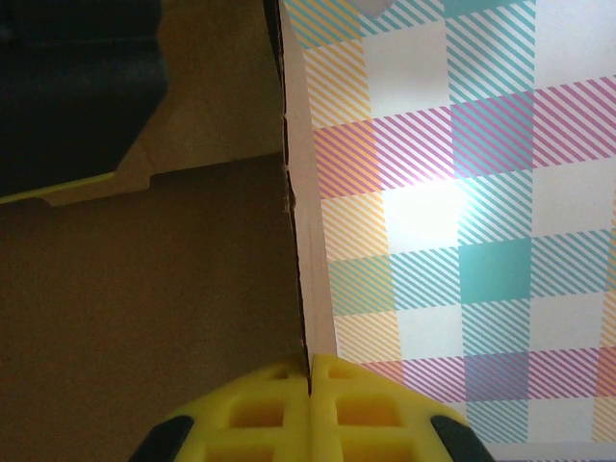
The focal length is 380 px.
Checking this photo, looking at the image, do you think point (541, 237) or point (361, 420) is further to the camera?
point (541, 237)

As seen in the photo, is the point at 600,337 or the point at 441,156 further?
the point at 600,337

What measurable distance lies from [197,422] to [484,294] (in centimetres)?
51.7

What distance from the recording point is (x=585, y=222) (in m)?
0.454

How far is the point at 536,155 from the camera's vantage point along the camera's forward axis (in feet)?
1.420

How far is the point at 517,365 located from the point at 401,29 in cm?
47.9

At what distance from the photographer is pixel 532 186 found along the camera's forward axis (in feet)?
1.462

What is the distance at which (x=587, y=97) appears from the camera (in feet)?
1.327

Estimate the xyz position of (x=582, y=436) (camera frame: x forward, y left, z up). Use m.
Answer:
(0.575, -0.428, -0.313)

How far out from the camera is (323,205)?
1.590 feet

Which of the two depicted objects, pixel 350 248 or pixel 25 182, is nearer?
pixel 25 182

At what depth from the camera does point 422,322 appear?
53.4 cm

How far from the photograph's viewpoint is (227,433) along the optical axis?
2.37 inches

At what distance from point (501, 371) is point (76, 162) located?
619 millimetres

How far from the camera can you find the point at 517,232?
18.47 inches

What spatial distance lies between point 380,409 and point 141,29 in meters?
0.080

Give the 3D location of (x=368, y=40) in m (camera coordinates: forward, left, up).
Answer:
(0.411, -0.071, 0.209)
